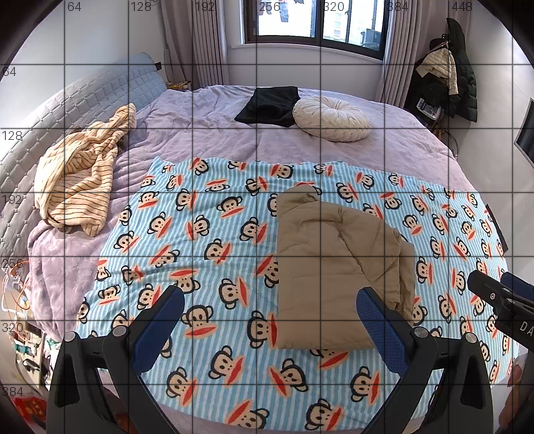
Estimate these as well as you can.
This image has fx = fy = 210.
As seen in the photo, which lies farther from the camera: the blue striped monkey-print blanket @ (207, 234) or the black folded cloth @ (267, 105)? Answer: the black folded cloth
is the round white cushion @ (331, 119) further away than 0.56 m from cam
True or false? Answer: true
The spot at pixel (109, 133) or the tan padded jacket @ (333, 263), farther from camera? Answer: the spot at pixel (109, 133)
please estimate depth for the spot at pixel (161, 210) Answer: 0.560 m
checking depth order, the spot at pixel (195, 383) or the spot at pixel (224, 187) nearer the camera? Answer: the spot at pixel (195, 383)
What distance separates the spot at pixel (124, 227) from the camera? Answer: 0.515 m
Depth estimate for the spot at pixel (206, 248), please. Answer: 0.507 m
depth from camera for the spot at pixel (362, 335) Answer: 0.282 m
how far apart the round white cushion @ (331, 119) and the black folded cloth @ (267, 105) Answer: 0.337 m
